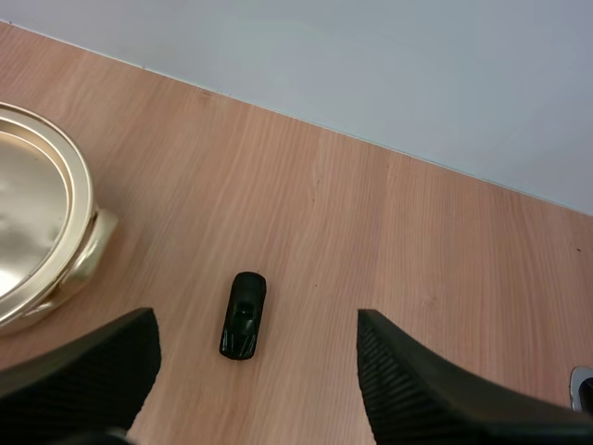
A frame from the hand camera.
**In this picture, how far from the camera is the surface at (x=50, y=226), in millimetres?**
225 mm

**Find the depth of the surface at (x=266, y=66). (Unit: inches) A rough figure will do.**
14 in

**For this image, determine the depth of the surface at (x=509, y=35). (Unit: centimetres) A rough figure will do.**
28 cm

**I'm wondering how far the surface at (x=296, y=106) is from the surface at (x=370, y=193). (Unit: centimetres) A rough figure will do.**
12 cm

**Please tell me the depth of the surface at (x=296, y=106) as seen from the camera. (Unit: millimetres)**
389 mm

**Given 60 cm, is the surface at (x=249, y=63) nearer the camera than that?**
Yes

